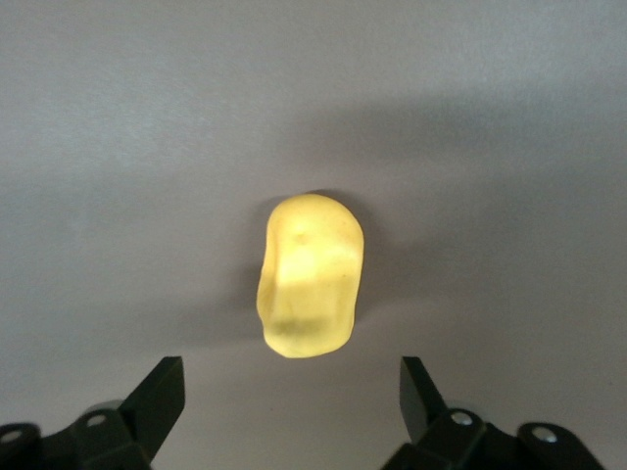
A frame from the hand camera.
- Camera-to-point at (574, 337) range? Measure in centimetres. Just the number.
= 25.2
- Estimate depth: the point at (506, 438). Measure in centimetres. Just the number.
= 10.5
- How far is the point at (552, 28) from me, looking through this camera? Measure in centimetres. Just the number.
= 19.7
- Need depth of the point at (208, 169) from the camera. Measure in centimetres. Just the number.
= 21.4
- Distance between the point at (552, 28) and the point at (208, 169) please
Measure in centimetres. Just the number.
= 19.9
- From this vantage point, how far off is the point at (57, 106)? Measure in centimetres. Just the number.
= 20.2
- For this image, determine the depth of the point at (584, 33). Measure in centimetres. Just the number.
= 19.9
